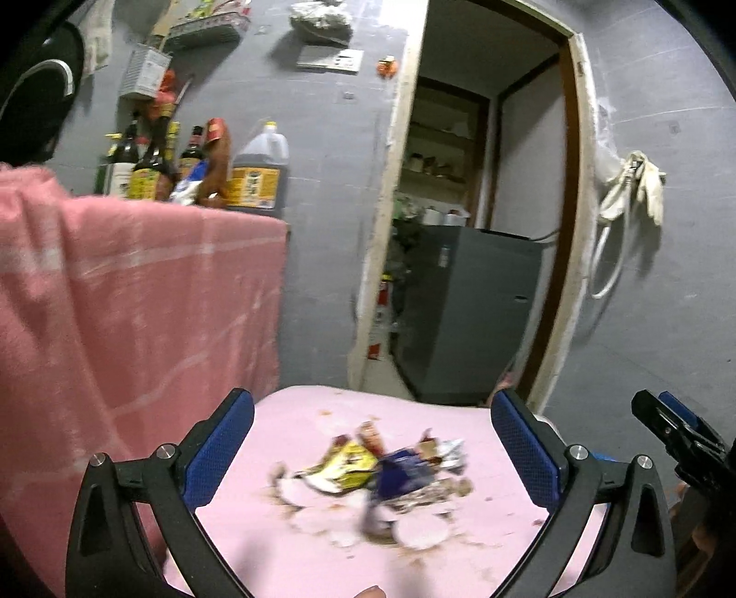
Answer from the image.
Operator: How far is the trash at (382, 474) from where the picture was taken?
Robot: 6.4 in
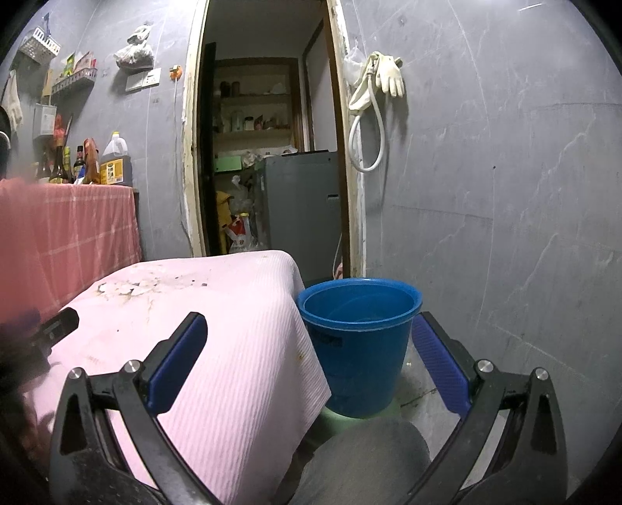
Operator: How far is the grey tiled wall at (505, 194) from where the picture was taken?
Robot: 17.5 in
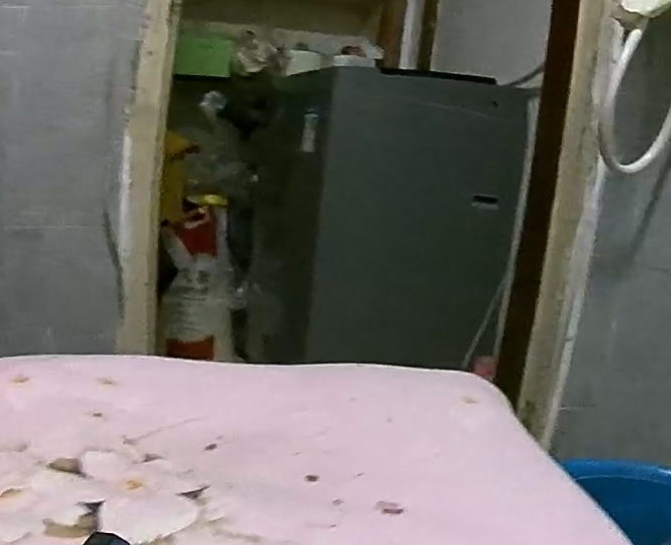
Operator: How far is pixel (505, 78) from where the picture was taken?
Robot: 60.1 in
